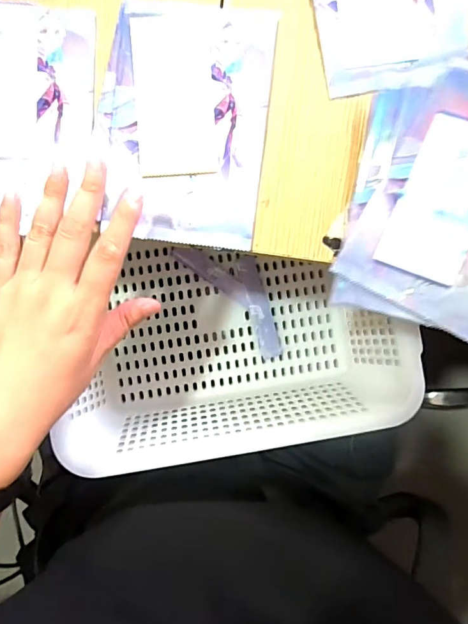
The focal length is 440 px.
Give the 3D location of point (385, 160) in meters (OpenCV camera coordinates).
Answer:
(0.119, -0.119, 0.352)

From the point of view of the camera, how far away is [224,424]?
17.30 inches

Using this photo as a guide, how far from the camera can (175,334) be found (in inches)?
19.92

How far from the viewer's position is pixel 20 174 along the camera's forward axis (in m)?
0.34

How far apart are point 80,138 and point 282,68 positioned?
0.559 ft

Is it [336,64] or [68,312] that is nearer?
[68,312]

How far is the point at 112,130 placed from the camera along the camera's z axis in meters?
0.34

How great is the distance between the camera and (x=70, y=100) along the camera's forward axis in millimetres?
342

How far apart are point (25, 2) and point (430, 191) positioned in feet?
1.13

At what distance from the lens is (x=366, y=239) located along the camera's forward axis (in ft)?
1.16

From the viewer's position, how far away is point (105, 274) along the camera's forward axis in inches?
11.59

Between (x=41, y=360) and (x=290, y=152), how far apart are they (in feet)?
0.81

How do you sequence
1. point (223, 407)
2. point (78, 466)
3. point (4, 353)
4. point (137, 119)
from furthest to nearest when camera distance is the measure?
point (223, 407)
point (78, 466)
point (137, 119)
point (4, 353)

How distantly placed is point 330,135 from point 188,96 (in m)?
0.12

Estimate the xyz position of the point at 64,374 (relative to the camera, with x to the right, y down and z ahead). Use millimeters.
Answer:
(-115, 43, 295)

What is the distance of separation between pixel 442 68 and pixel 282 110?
12.2 centimetres

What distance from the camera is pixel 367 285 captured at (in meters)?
0.35

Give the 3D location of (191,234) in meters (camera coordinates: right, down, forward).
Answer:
(-0.034, -0.061, 0.349)

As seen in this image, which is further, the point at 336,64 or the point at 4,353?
the point at 336,64

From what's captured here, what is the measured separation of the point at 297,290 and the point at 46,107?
12.41 inches

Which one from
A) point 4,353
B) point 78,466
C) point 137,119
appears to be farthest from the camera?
point 78,466

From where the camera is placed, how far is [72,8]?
0.34m

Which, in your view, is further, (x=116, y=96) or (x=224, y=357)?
(x=224, y=357)
